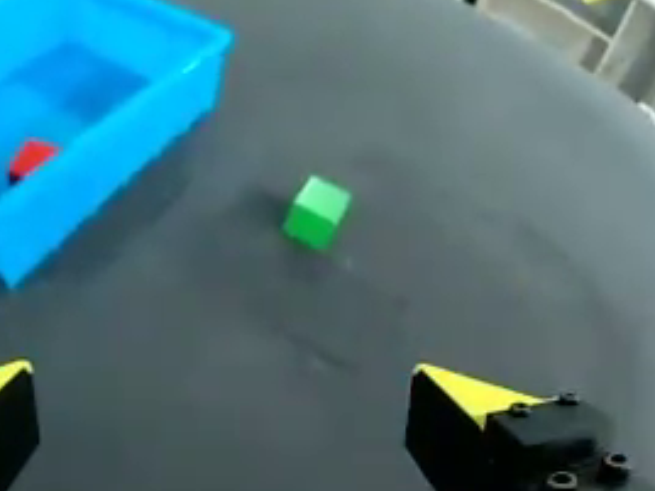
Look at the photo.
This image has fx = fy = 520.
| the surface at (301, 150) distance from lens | 39.5cm |
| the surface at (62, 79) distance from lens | 35.6cm |
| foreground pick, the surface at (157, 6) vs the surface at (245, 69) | the surface at (157, 6) |
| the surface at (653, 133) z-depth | 69.7cm |
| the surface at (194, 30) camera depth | 34.0cm |
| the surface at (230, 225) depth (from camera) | 32.6cm |
